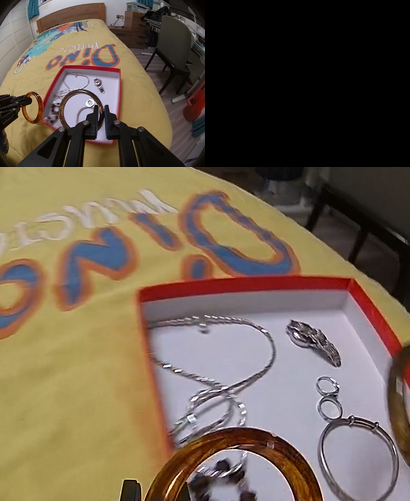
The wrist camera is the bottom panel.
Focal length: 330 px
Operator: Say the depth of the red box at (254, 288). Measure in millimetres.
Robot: 275 millimetres
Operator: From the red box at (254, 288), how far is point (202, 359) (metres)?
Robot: 0.077 metres
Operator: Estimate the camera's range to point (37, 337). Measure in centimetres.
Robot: 24.8 centimetres
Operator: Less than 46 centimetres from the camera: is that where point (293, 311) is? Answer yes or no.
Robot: Yes
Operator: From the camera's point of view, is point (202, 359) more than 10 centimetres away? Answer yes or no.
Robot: Yes
